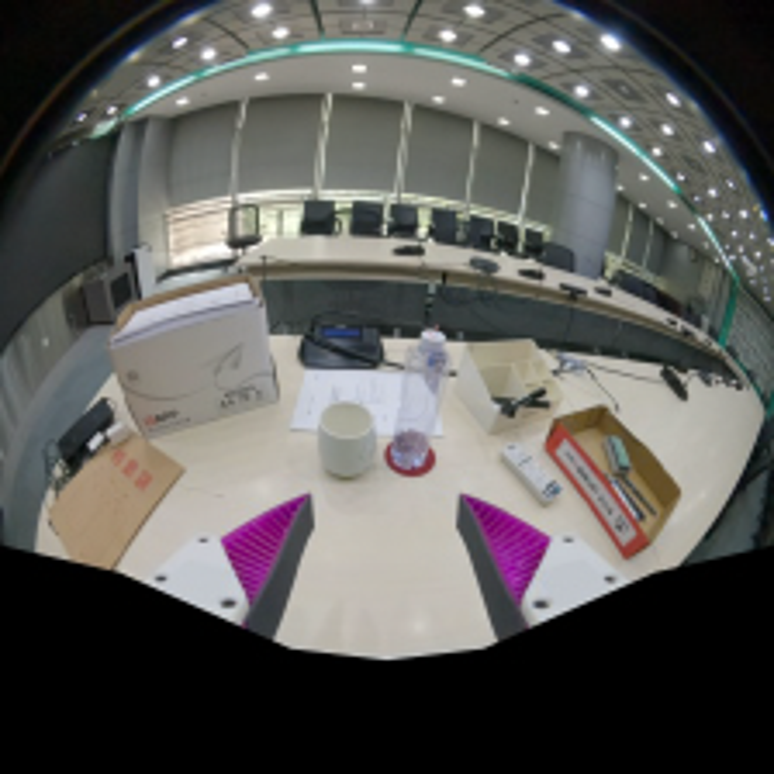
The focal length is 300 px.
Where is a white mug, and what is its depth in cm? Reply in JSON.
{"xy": [357, 447], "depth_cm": 42.6}
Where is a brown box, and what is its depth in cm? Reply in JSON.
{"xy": [616, 520], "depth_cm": 37.6}
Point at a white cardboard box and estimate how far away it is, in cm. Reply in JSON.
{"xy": [191, 357], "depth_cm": 43.4}
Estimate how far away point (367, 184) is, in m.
4.14
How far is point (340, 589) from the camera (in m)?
0.32
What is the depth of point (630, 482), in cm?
47.7
